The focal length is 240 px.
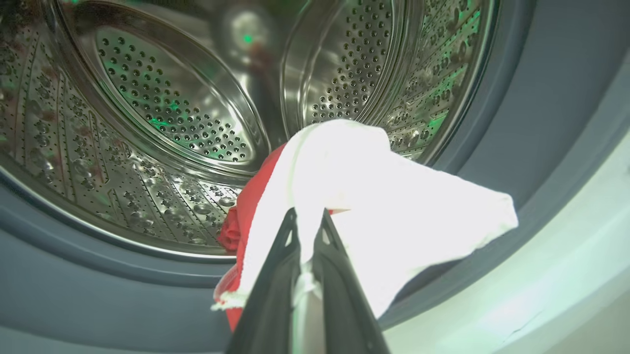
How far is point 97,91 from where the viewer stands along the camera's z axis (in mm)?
338

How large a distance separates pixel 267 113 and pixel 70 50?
27.4 centimetres

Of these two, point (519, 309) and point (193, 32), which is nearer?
point (519, 309)

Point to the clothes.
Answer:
[355,187]

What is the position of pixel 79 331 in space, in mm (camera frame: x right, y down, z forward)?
(-122, 74, 115)

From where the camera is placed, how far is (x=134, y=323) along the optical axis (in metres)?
0.133

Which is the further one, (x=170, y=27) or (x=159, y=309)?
(x=170, y=27)

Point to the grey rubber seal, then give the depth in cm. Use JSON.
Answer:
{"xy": [74, 275], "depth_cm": 13.6}

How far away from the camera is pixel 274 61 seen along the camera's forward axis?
363 mm

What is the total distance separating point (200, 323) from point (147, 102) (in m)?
0.373

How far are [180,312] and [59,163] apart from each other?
0.248 metres

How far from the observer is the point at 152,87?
0.363m

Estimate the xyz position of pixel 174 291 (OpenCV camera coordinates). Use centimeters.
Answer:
(-9.4, 7.0, 15.7)

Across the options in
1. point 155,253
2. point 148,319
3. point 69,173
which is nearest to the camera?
point 148,319

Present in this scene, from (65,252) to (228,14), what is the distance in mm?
329

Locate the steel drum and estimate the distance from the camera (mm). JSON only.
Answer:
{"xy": [162, 98], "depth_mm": 374}

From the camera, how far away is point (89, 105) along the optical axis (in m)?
0.317

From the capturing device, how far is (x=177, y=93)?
37.4 cm

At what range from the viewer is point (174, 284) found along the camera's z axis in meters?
0.161

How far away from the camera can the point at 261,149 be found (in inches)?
17.04
